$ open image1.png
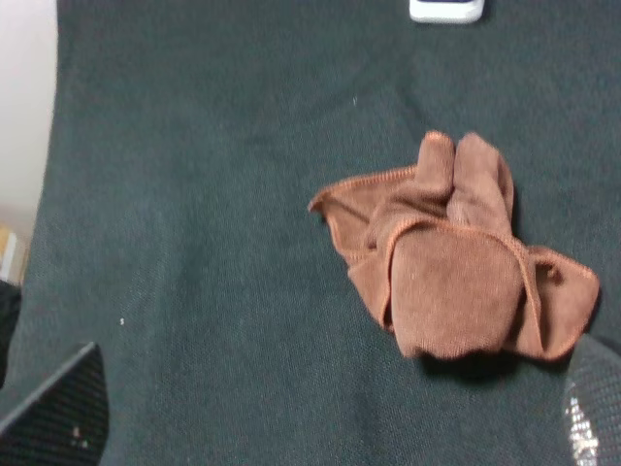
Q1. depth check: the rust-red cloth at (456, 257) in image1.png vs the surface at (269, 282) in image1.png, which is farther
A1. the surface at (269, 282) in image1.png

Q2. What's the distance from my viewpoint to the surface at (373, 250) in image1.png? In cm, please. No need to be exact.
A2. around 38 cm

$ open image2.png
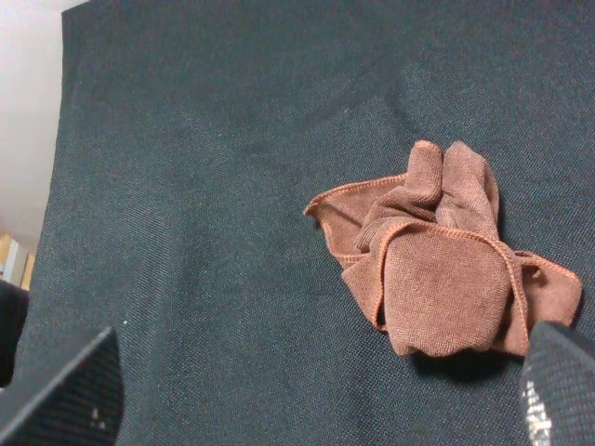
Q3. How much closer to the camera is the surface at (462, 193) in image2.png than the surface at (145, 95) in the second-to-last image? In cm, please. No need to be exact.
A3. 15 cm

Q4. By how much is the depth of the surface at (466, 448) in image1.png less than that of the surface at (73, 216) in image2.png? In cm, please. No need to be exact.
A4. 14 cm

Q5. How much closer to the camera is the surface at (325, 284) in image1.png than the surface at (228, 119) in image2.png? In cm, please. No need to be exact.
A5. 10 cm

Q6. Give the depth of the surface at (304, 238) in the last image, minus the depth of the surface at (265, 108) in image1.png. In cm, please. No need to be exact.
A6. -7 cm

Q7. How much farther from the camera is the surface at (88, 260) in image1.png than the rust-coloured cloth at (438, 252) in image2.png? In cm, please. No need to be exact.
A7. 10 cm

